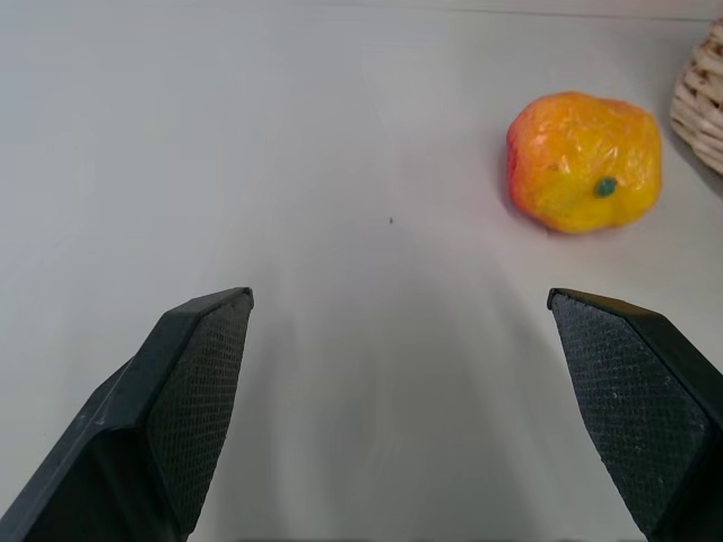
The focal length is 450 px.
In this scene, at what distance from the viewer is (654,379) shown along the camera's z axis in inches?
2.62

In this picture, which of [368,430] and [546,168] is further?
[546,168]

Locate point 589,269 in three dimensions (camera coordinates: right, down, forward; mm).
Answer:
(84, -1, 165)

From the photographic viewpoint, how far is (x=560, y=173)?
15.9cm

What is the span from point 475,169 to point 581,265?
62 millimetres

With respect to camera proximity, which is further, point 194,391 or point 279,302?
point 279,302

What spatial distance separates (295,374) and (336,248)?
0.051 metres

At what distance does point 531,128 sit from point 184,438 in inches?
6.16

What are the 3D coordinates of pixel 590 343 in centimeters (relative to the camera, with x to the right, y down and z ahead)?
(4.4, 1.4, 8.6)

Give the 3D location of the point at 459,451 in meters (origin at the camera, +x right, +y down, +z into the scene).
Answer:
(0.026, 0.048, 0.119)

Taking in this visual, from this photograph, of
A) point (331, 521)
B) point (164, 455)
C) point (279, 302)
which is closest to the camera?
point (164, 455)

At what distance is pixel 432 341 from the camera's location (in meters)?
0.140

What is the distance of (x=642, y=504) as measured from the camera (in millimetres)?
70

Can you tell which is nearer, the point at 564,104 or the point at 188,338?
the point at 188,338

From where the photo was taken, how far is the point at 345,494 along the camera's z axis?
4.40 inches

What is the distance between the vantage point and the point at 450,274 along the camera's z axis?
15.8 cm

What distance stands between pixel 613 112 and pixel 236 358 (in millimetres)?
154

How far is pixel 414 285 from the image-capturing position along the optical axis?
154 millimetres

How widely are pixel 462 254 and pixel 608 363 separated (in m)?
0.088

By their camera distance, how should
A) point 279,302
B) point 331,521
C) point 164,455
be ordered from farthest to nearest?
1. point 279,302
2. point 331,521
3. point 164,455

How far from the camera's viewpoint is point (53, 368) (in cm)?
12.6

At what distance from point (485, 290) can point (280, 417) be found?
8.0cm

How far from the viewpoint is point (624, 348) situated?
7.4 centimetres
